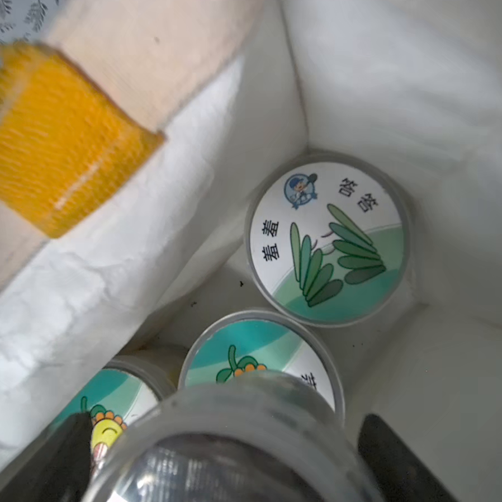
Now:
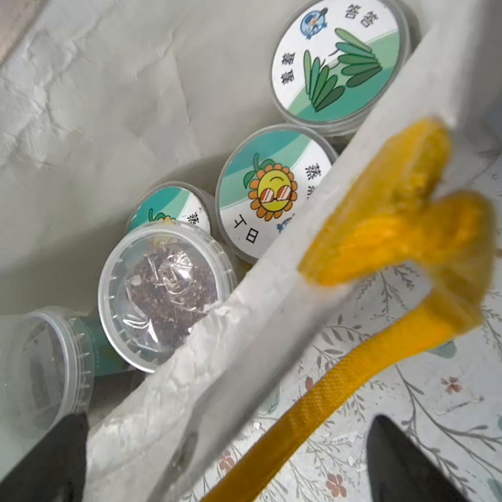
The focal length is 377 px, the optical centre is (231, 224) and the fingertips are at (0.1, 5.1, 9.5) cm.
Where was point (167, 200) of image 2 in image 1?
[109, 388]
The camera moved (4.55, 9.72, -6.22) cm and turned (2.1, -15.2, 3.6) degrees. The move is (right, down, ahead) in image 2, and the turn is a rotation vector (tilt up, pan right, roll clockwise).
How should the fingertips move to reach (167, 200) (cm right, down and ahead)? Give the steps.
Same point in image 1: (109, 388)
Lens distortion: small
Without the rotation = (109, 388) rotated by (-2.1, 15.2, -3.6) degrees = (222, 401)
Parallax in y = 401 − 200 = 201 px
Pixels from centre = 401 − 224 = 177 px
Depth = (focal length × move down − pixels from centre × move ahead) / parallax = (377 × 9.72 − 177 × (-6.22)) / 201 = (3664.44 − (-1100.94)) / 201 = 4765.38 / 201 = 23.7 cm
Right of the camera = (x − centre x) × depth / focal length = (167 − 231) × 23.7 / 377 = -4.0 cm
Down from the camera = (y − centre y) × depth / focal length = (200 − 224) × 23.7 / 377 = -1.5 cm
Offset = (right, down, depth) − fingertips = (-4.0, -1.5, 23.7) − (0.1, 5.1, 9.5) = (-4.1, -6.6, 14.2) cm
Is that point where the fingertips would close? no
